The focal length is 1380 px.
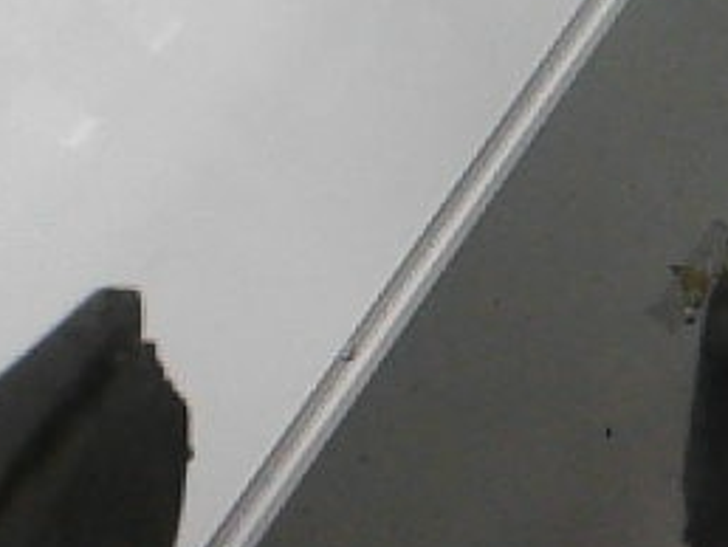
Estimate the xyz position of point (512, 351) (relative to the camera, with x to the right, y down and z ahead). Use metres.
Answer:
(0.118, 0.061, 1.117)

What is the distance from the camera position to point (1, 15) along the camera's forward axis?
327mm

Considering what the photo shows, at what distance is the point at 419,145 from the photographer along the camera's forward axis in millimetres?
436

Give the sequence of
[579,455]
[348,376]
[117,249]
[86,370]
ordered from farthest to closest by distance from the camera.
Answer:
[579,455] → [348,376] → [117,249] → [86,370]

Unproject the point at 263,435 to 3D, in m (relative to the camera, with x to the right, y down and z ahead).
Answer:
(-0.030, 0.049, 0.440)

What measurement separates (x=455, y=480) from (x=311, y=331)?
683 millimetres

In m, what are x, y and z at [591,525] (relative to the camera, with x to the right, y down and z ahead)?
(0.173, 0.189, 1.082)

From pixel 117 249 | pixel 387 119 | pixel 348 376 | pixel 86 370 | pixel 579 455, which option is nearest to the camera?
pixel 86 370

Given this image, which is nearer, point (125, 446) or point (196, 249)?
point (125, 446)

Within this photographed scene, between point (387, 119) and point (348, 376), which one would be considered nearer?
point (387, 119)

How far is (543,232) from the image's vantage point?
1136 millimetres

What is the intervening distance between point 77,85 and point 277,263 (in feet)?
0.305

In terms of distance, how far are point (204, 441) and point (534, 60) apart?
162 millimetres

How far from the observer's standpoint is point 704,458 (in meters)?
0.120

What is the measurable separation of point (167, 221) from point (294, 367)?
0.253 ft

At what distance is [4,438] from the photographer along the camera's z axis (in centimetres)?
9.5

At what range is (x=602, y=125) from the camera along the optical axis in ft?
3.778

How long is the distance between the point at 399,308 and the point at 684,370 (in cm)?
69.3

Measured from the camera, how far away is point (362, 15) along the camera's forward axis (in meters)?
0.399

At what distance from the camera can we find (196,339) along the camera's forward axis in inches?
15.98

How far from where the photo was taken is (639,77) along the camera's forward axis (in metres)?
1.158

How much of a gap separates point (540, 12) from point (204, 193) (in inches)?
5.41

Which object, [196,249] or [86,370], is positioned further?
[196,249]
